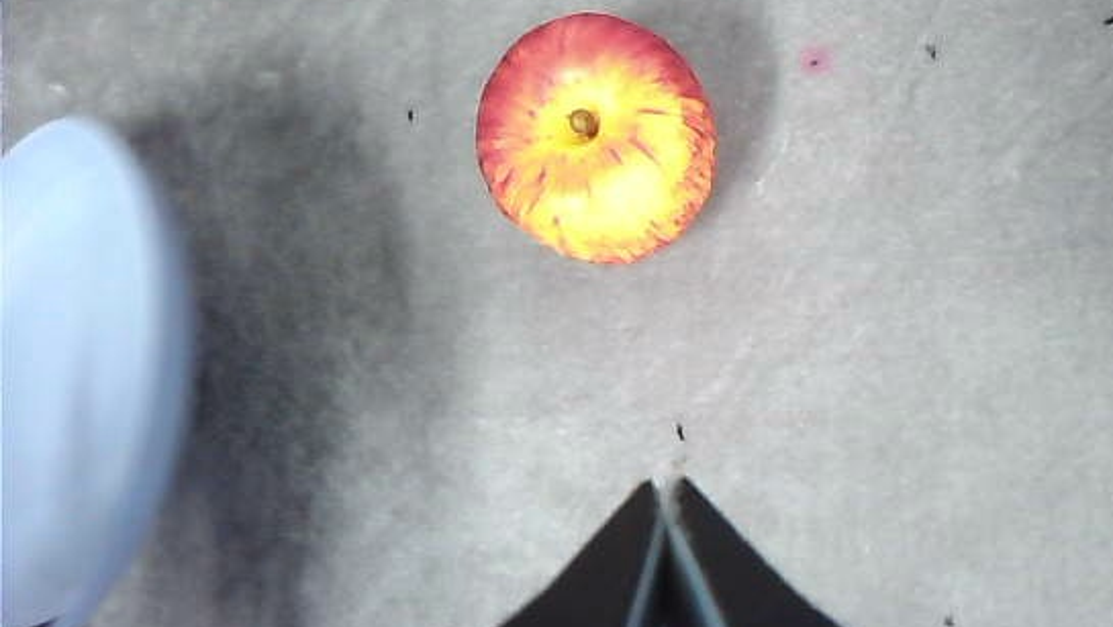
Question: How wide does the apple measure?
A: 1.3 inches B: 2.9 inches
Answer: B

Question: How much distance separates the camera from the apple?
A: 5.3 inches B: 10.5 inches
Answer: B

